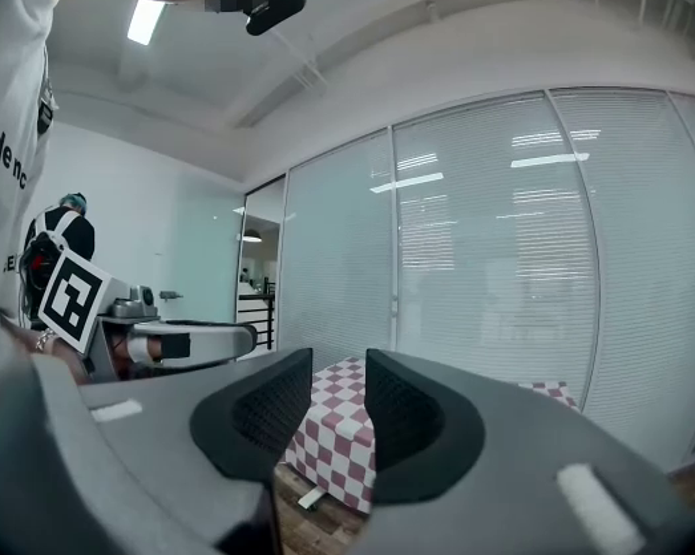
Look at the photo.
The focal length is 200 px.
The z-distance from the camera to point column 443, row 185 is 42.0 inches.
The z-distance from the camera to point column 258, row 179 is 85.3 inches.
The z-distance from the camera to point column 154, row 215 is 60.1 inches.
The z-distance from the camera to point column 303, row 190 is 66.8 inches.
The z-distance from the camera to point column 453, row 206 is 40.7 inches.
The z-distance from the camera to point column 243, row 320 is 109.0 inches.
